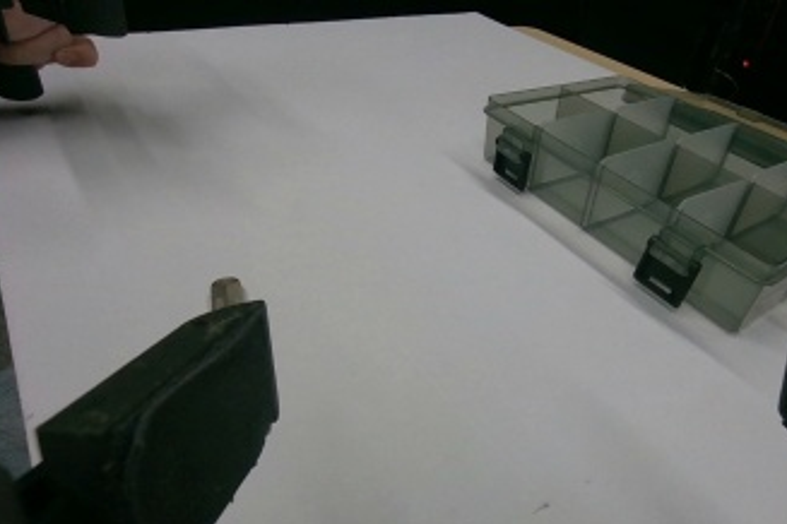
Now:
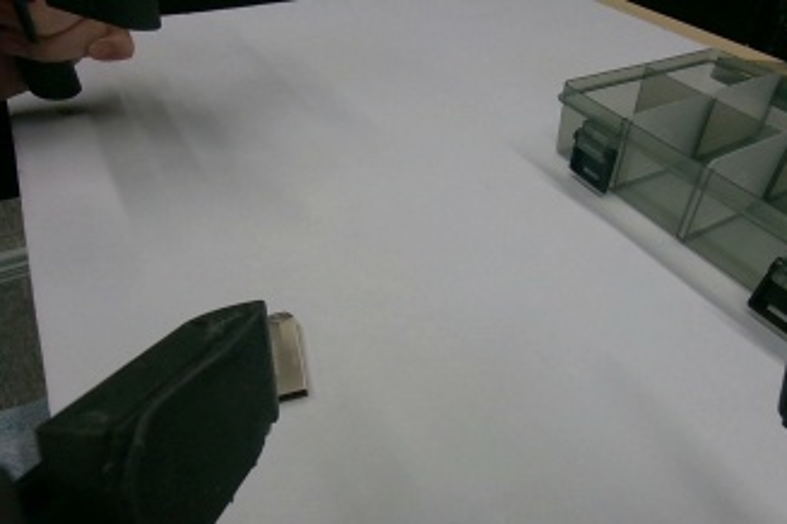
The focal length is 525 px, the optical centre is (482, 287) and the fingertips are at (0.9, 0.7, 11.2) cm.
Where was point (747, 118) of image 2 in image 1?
[646, 132]
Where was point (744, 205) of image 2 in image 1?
[640, 201]
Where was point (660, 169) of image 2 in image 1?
[573, 173]
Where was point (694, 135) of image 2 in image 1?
[601, 145]
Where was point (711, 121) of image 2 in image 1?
[615, 133]
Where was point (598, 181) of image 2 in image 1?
[516, 181]
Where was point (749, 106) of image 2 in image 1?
[648, 122]
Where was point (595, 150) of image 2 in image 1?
[513, 153]
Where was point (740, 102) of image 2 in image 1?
[639, 118]
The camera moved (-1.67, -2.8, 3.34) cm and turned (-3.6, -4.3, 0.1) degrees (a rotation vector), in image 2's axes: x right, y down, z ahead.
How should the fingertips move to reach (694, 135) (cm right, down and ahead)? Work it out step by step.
Same point in image 1: (601, 145)
Lens distortion: small
Without the rotation = (601, 145) rotated by (3.6, 4.3, -0.1) degrees = (646, 105)
Disparity in x = 646 − 694 = -48 px
Pixels from centre = 646 − 482 = 164 px
Depth = (focal length × move right − pixels from centre × move ahead) / disparity = (525 × (-1.67) − 164 × 3.34) / (-48) = (-876.75 − 547.76) / (-48) = -1424.51 / (-48) = 29.7 cm
Right of the camera = (x − centre x) × depth / focal length = (694 − 482) × 29.7 / 525 = 12.0 cm
Down from the camera = (y − centre y) × depth / focal length = (135 − 287) × 29.7 / 525 = -8.6 cm
Offset = (right, down, depth) − fingertips = (12.0, -8.6, 29.7) − (0.9, 0.7, 11.2) = (11.1, -9.3, 18.5) cm
Between the fingers? no
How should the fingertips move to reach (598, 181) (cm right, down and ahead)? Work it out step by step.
Same point in image 1: (516, 181)
Lens distortion: small
Without the rotation = (516, 181) rotated by (3.6, 4.3, -0.1) degrees = (556, 145)
Disparity in x = 556 − 598 = -42 px
Pixels from centre = 556 − 482 = 74 px
Depth = (focal length × move right − pixels from centre × move ahead) / disparity = (525 × (-1.67) − 74 × 3.34) / (-42) = (-876.75 − 247.16) / (-42) = -1123.91 / (-42) = 26.8 cm
Right of the camera = (x − centre x) × depth / focal length = (598 − 482) × 26.8 / 525 = 5.9 cm
Down from the camera = (y − centre y) × depth / focal length = (181 − 287) × 26.8 / 525 = -5.4 cm
Offset = (right, down, depth) − fingertips = (5.9, -5.4, 26.8) − (0.9, 0.7, 11.2) = (5.0, -6.1, 15.6) cm
Between the fingers? no
